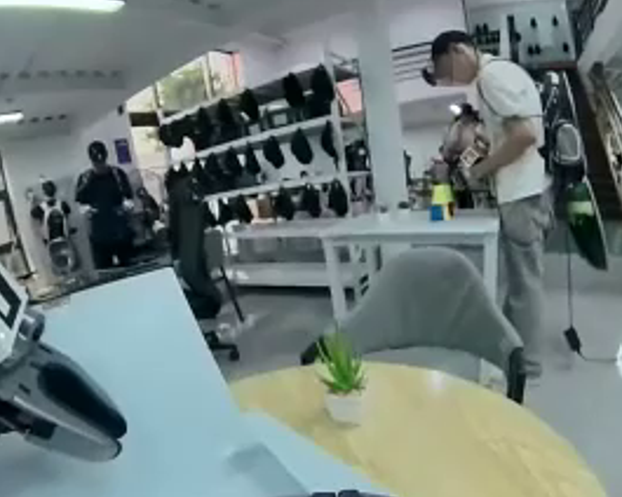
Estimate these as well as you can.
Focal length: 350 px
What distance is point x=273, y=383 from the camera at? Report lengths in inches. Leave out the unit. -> 21.5
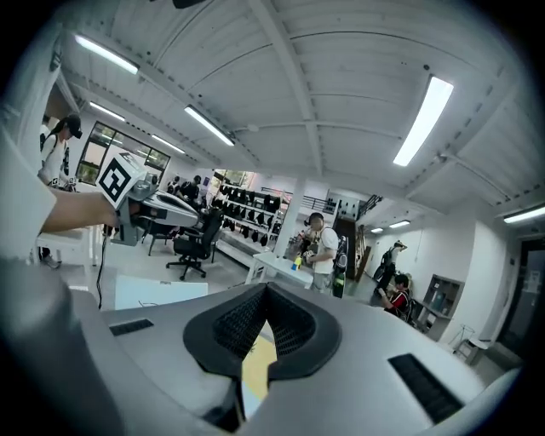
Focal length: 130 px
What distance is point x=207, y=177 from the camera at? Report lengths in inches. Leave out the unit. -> 219.7
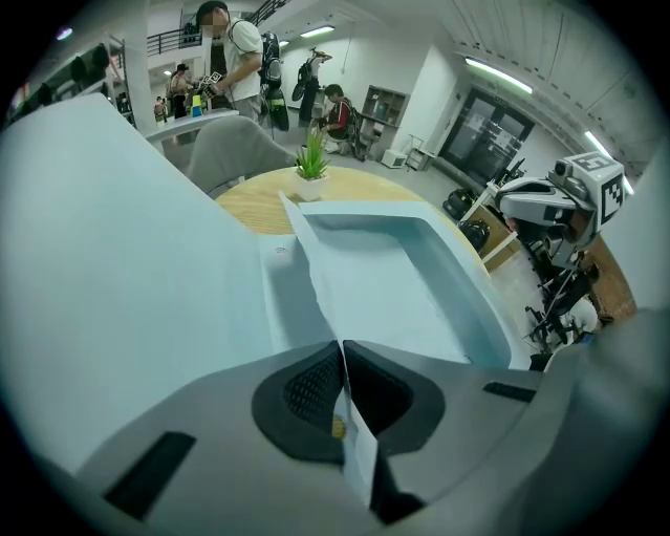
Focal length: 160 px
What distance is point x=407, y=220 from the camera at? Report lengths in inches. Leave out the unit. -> 9.1
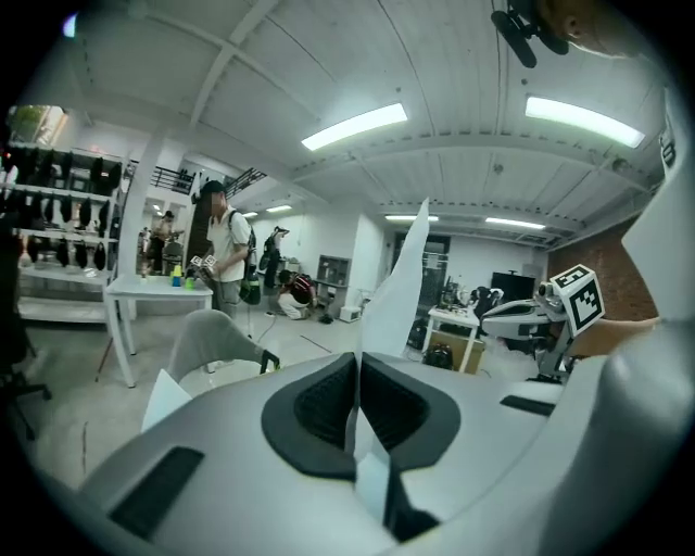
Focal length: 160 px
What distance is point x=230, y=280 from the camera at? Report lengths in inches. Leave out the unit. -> 50.2
